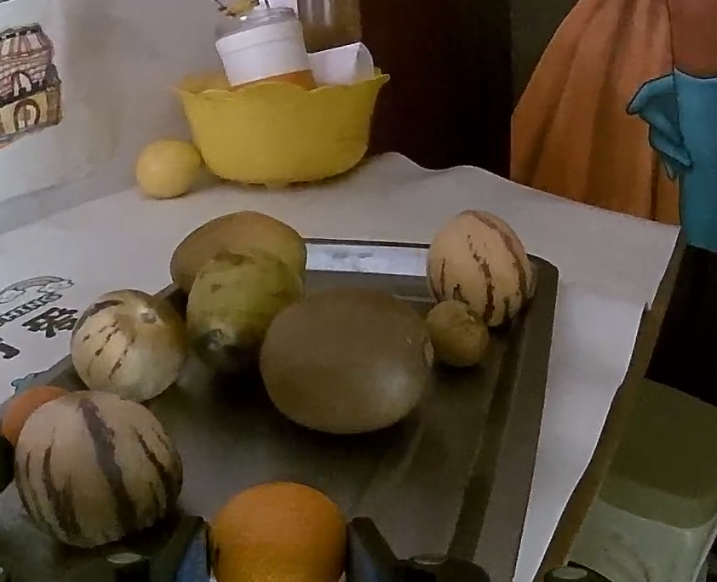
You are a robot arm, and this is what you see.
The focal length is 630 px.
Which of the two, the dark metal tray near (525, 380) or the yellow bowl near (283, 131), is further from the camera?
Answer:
the yellow bowl
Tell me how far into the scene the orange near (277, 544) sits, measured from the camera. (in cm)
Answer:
12.7 cm
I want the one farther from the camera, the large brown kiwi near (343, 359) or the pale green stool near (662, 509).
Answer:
the pale green stool
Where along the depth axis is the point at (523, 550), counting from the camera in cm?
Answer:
18.0 cm
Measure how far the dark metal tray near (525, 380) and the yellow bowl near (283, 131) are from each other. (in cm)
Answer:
38.1 cm
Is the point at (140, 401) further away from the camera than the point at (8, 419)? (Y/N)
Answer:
Y
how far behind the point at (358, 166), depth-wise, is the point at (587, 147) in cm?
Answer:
12.5 cm
